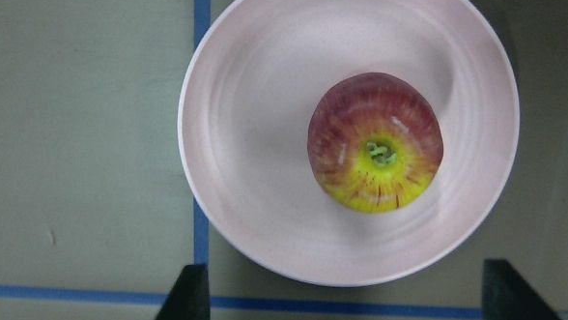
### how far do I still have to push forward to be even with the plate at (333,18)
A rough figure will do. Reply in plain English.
Along where the gripper points, the separation between its tips and the plate at (333,18) is 0.12 m.

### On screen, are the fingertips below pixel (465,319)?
No.

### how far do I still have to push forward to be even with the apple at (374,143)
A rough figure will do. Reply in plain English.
Along where the gripper points, the separation between its tips and the apple at (374,143) is 0.06 m.

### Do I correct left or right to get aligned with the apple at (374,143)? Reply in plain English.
Relative to my fingers, the apple at (374,143) is on my right.

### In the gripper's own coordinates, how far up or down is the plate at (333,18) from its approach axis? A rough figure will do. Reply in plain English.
The gripper's vertical error to the plate at (333,18), expressed in its own frame, is 0.10 m up.

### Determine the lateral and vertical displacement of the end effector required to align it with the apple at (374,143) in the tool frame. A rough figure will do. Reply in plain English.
Aligning the claw with the apple at (374,143) in the gripper's own frame takes 0.02 m right and 0.04 m up.

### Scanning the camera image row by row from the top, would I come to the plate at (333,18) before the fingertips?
Yes.

